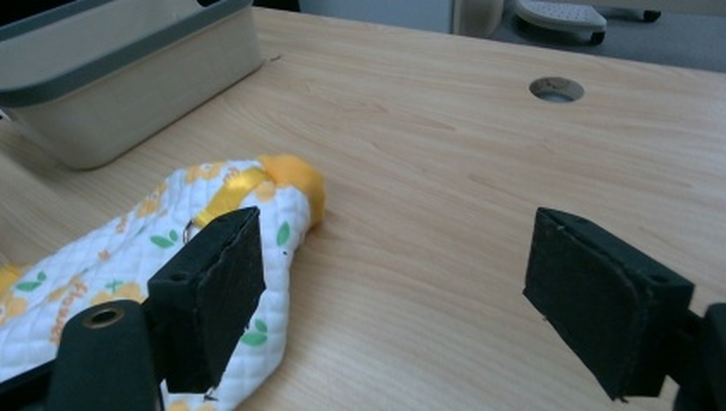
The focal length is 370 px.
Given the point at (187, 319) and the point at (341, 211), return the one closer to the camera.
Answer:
point at (187, 319)
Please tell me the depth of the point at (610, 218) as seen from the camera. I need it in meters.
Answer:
0.247
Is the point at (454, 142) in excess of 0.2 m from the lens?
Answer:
yes
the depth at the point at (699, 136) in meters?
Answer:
0.294
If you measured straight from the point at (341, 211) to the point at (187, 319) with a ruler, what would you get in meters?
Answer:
0.216
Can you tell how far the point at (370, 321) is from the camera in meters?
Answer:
0.215
